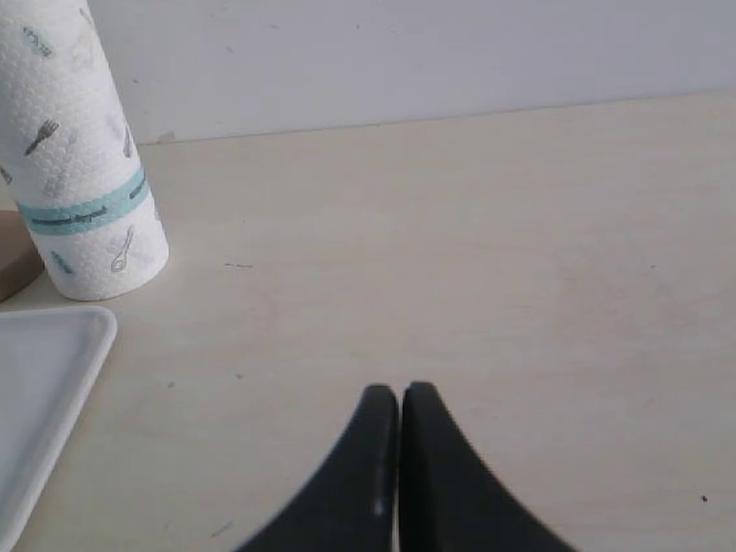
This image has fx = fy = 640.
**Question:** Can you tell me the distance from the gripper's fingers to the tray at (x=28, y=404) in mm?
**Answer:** Roughly 340 millimetres.

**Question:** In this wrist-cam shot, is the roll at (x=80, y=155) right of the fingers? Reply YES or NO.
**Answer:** NO.

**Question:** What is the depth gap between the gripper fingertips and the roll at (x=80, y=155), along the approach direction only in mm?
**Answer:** Roughly 297 millimetres.

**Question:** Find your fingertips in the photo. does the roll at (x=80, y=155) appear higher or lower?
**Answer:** Higher.

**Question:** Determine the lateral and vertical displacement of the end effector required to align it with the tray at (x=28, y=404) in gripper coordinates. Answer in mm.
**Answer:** Left: 215 millimetres, down: 139 millimetres.

